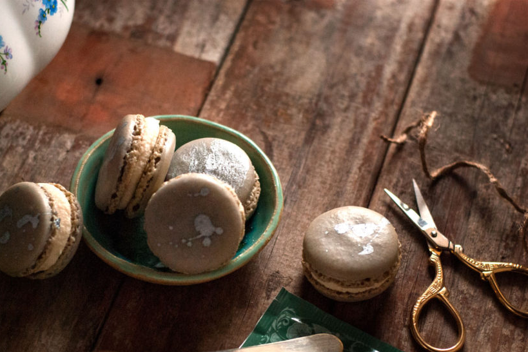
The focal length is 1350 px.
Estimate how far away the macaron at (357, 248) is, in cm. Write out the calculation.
Edge pixels: (302, 254), (401, 254)
Real size ≈ 4.4 cm
Apparent size = 401 − 302 = 99 px
Depth = focal length × real size / apparent size = 1350 × 4.4 / 99 = 60.0 cm
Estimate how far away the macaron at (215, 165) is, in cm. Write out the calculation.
Edge pixels: (175, 150), (260, 192)
Real size ≈ 4.4 cm
Apparent size = √((260 − 175)² + (192 − 150)²) = 95 px
Depth = focal length × real size / apparent size = 1350 × 4.4 / 95 = 62.5 cm
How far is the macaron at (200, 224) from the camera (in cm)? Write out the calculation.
Edge pixels: (143, 224), (245, 224)
Real size ≈ 4.5 cm
Apparent size = 245 − 143 = 102 px
Depth = focal length × real size / apparent size = 1350 × 4.5 / 102 = 59.6 cm
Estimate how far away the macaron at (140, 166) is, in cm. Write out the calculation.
Edge pixels: (143, 115), (109, 214)
Real size ≈ 4.8 cm
Apparent size = √((143 − 109)² + (214 − 115)²) = 105 px
Depth = focal length × real size / apparent size = 1350 × 4.8 / 105 = 61.7 cm
